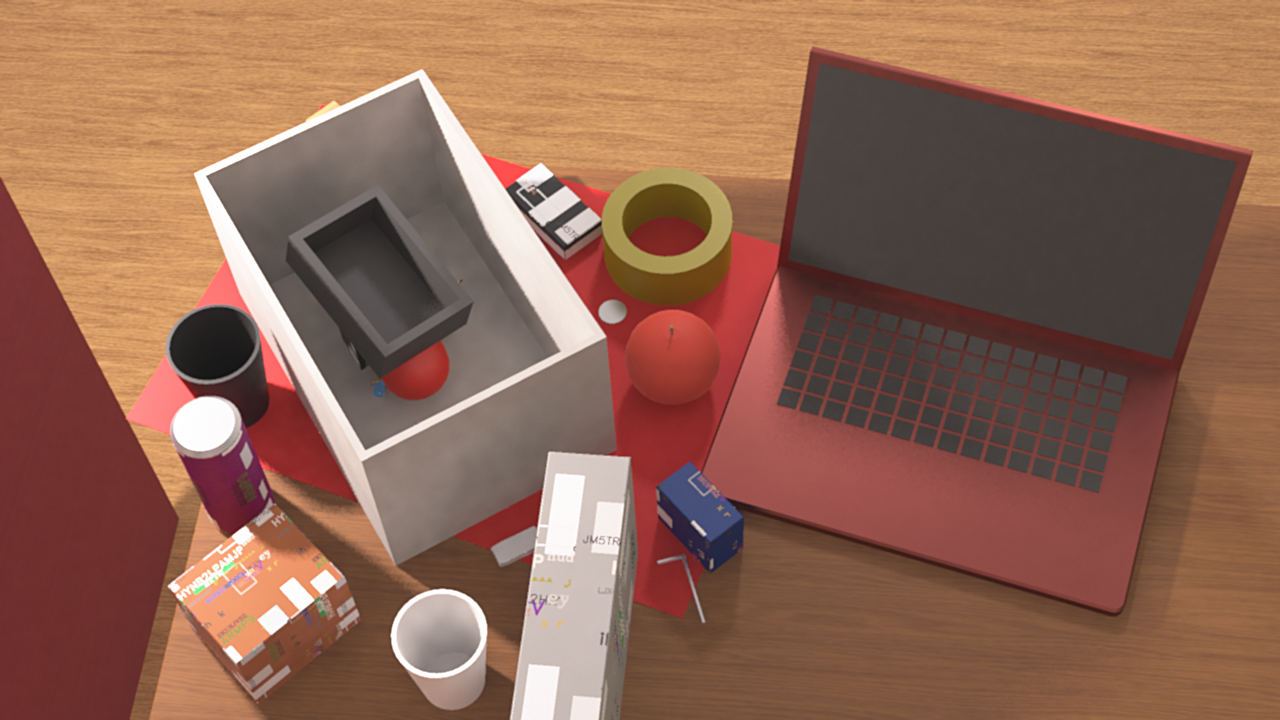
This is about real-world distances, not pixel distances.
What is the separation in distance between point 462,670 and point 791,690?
253 mm

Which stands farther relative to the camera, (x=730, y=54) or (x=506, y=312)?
(x=730, y=54)

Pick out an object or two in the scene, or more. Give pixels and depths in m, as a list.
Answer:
- cup [443,646]: 1.453 m
- laptop [975,328]: 1.588 m

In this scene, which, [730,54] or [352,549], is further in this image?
[730,54]

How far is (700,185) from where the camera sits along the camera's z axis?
5.350 feet

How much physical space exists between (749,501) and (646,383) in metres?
0.125

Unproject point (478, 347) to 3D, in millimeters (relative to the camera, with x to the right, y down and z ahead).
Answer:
(-135, -10, 1606)

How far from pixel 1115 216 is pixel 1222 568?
0.931 feet

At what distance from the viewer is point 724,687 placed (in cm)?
144.3

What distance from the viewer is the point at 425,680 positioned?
4.507ft

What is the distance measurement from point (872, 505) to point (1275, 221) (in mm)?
455

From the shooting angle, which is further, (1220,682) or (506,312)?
(506,312)

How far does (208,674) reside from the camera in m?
1.464

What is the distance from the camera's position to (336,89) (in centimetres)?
278.8

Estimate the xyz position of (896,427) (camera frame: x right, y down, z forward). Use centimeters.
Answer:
(20.6, 5.4, 154.0)

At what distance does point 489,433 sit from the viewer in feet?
4.679

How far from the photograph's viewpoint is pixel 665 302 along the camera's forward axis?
162.1 cm

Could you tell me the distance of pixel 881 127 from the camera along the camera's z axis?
1516 millimetres
